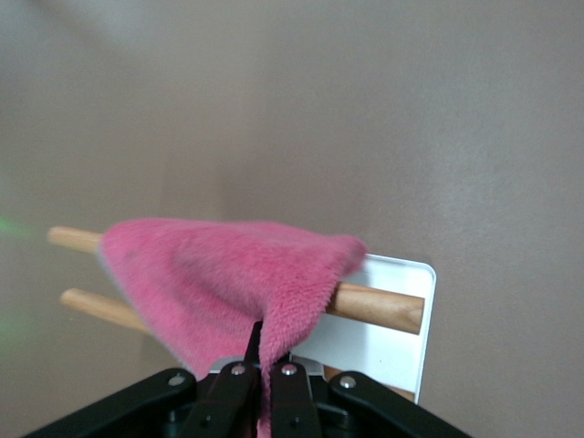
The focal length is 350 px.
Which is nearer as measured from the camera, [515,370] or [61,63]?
[515,370]

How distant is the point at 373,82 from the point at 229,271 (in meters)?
0.232

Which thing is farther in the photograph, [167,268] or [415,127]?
[415,127]

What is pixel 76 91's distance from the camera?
479 millimetres

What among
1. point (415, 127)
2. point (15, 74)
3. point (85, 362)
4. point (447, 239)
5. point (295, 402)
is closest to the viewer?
point (295, 402)

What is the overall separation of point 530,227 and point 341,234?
5.30 inches

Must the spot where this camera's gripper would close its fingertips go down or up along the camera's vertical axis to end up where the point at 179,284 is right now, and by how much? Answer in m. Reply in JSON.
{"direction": "up", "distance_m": 0.030}

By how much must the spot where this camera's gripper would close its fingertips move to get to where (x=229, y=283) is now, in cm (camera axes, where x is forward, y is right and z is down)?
(0.4, -2.1, -3.3)

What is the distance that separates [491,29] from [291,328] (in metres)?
0.295

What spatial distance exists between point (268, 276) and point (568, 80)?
0.266 metres

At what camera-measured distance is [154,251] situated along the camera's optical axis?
0.616ft

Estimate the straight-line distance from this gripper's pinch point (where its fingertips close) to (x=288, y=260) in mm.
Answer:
45

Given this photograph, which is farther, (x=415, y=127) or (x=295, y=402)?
(x=415, y=127)

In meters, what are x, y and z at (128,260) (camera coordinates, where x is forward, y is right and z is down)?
(0.192, -0.091, 0.021)

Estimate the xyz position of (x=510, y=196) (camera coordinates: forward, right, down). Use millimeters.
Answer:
(253, 156, -19)

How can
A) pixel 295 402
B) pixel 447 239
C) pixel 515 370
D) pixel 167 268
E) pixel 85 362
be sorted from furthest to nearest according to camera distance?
pixel 85 362
pixel 447 239
pixel 515 370
pixel 167 268
pixel 295 402

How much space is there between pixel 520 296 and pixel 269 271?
182 millimetres

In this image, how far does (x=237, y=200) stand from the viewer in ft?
1.113

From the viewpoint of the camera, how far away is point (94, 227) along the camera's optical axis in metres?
0.403

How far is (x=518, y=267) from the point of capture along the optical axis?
24.1 cm

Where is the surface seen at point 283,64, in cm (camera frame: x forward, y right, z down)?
(35.8, -1.2, -16.1)

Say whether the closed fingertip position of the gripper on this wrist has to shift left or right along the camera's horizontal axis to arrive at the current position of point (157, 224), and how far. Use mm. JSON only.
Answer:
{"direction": "left", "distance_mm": 68}

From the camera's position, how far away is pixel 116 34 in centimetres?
47.4

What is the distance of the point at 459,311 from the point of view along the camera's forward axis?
0.812 ft

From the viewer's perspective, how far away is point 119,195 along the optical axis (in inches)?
15.76

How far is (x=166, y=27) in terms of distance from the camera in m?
0.439

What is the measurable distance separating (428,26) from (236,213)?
24.0cm
